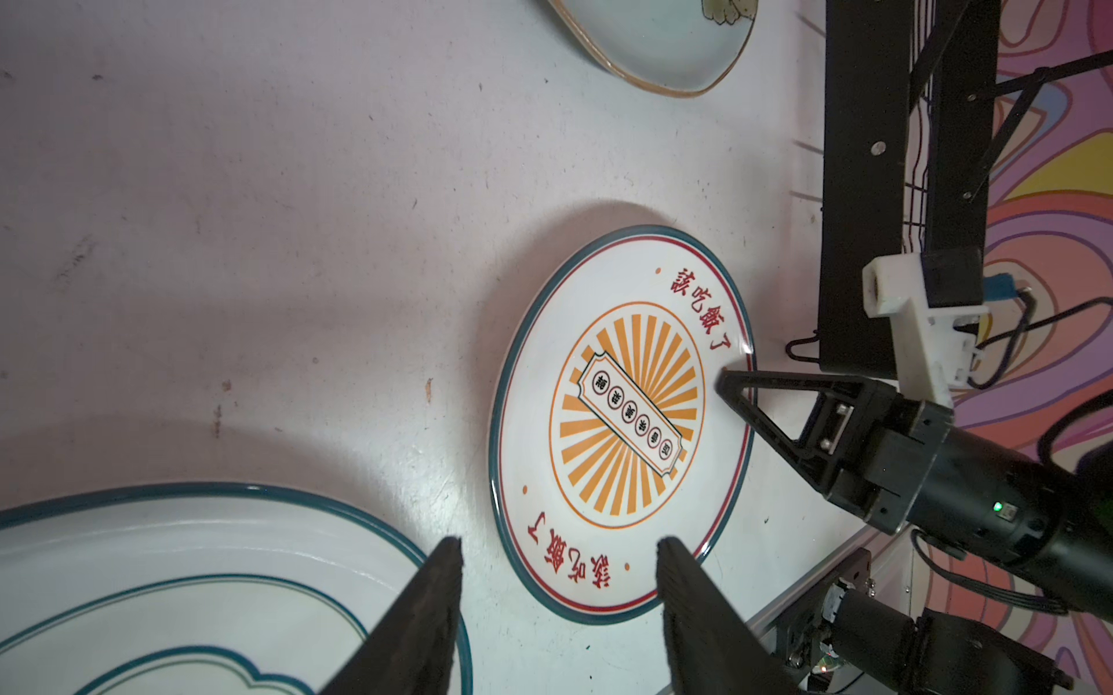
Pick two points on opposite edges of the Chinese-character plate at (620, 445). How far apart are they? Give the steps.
Actual size ≈ 19.9 cm
Edges: (611, 622), (631, 227)
Size in pixels = √((631 - 611)² + (622 - 227)²) = 396 px
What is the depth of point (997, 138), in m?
0.400
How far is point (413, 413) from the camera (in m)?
0.161
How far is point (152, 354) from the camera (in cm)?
11.7
